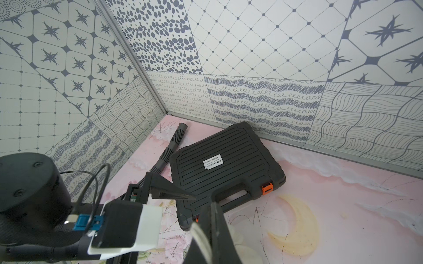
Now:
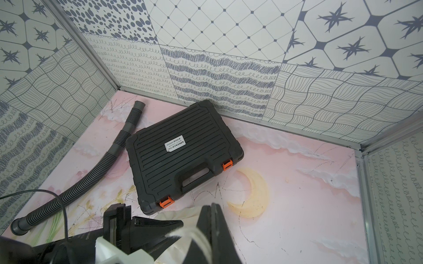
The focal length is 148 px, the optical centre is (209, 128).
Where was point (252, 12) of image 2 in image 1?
[290, 38]
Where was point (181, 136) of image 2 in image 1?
[219, 155]
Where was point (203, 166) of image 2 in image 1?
[240, 188]
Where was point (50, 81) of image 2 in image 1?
[120, 107]
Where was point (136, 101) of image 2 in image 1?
[180, 123]
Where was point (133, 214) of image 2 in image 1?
[170, 229]
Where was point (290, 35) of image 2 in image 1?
[334, 54]
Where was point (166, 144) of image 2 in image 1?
[204, 161]
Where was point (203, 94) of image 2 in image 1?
[241, 117]
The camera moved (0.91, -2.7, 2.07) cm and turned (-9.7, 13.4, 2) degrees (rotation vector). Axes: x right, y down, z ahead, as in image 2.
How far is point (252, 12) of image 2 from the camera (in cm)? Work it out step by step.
Match in image 1: (290, 38)
Lens distortion: small, but non-square pixels can throw off triangulation
Depth ≈ 35.1 cm
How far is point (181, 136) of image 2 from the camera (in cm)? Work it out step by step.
Match in image 1: (219, 155)
Lens distortion: small
Without the rotation = (219, 155) rotated by (9.7, -13.4, -2) degrees = (185, 130)
Parallax in y = 130 − 136 = -6 px, too small to triangulate
Depth ≈ 54.6 cm
